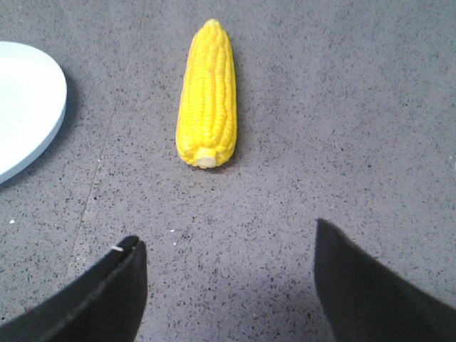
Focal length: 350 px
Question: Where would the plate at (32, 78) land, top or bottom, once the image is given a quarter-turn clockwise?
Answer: Top

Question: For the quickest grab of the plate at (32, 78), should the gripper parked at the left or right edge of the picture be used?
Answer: Left

